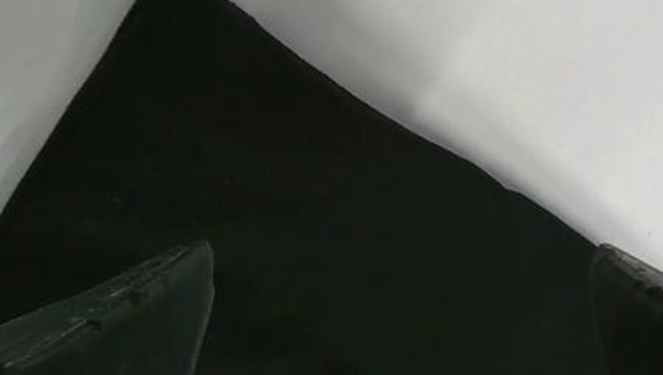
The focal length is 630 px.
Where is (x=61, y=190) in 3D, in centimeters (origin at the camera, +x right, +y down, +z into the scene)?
(-7.4, 0.1, 18.3)

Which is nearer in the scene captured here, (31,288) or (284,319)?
(31,288)

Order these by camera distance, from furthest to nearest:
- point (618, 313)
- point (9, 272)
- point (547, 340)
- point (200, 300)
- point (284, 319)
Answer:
point (547, 340), point (284, 319), point (9, 272), point (200, 300), point (618, 313)

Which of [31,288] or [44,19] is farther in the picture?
[31,288]

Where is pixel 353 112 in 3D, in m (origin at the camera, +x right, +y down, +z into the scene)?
(0.008, -0.024, 0.201)

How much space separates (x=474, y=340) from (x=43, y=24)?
19.0 cm

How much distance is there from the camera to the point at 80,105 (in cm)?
17.6

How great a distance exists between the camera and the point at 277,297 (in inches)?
8.61

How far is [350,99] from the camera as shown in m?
0.199

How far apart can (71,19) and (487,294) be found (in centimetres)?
17.5

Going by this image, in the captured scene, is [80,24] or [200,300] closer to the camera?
[200,300]

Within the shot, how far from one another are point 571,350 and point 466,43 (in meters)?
0.157

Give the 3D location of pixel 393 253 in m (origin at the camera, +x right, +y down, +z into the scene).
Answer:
(0.023, 0.024, 0.226)

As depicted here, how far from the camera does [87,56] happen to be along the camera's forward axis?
17.2 cm

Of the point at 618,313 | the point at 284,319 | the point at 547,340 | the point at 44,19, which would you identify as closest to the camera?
the point at 618,313

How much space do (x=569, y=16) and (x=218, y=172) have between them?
13.1cm

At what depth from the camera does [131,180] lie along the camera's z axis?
188mm

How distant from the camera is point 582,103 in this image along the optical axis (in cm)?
22.9

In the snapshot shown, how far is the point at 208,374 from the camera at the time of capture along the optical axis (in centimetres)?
22.1

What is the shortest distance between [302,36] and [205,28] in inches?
1.09

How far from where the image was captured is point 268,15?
0.597 ft

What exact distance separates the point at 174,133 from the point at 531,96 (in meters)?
0.123

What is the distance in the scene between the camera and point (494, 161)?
0.742ft
